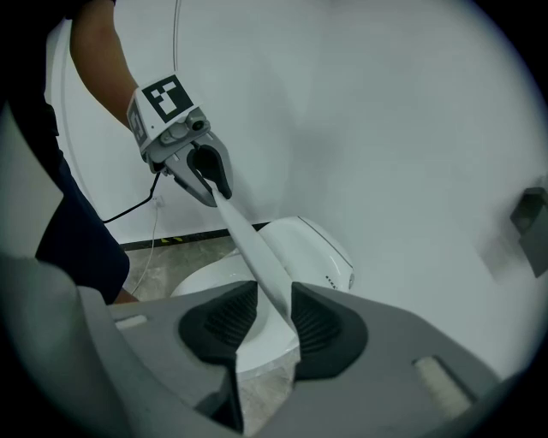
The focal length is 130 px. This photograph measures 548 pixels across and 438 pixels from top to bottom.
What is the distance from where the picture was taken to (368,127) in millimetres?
407

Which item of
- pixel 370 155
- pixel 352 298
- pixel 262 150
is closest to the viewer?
pixel 352 298

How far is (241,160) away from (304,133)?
445mm

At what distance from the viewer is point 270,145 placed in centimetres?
76.8

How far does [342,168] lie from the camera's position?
0.567 metres

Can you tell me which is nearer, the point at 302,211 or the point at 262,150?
the point at 262,150

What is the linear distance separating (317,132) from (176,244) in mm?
1305

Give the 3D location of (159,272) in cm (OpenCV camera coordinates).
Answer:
(-83.3, 38.7, 71.6)

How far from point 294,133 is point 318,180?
1.198ft

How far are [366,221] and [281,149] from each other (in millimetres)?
675

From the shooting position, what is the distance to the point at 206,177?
214 millimetres

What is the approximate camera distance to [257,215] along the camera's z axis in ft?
3.706

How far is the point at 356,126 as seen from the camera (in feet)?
1.476

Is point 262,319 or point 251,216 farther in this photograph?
point 251,216

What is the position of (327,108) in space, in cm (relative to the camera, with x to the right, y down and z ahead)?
(28.6, -60.5, 55.1)

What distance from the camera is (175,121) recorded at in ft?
0.375

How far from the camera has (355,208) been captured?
1.779 feet
